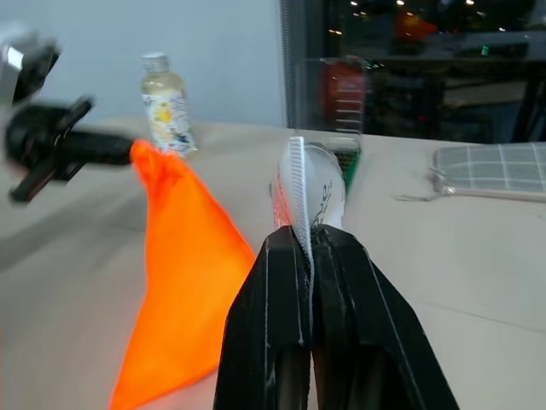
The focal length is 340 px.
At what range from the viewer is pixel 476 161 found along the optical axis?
0.447 m

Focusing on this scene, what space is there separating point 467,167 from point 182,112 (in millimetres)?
431

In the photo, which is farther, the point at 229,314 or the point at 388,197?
the point at 388,197

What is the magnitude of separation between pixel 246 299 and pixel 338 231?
29mm

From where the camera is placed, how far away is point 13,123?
0.892 ft

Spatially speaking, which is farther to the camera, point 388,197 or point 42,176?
point 388,197

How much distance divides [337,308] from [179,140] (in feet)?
1.759

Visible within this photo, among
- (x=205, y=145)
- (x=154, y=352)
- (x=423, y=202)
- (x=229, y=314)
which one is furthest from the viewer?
(x=205, y=145)

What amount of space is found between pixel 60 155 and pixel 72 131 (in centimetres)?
2.4

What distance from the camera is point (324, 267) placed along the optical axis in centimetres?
6.9

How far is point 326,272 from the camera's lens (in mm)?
68

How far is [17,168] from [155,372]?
20.9 cm

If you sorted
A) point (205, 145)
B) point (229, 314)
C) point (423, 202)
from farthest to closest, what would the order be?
point (205, 145) > point (423, 202) > point (229, 314)

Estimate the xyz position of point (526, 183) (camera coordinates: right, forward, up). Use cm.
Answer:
(31.3, 40.4, 2.6)

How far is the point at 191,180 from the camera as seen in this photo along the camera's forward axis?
0.817ft

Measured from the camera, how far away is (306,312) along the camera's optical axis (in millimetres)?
60

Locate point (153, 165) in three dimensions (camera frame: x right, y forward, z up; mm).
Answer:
(-85, 249, 29)

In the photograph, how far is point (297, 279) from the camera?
2.58 inches

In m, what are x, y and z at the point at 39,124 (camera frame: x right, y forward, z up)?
(-0.191, 0.277, 0.067)

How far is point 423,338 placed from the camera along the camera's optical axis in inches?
2.33

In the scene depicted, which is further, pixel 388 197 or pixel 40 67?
pixel 388 197

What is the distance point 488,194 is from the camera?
0.412 m

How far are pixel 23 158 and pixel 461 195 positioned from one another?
1.556 feet
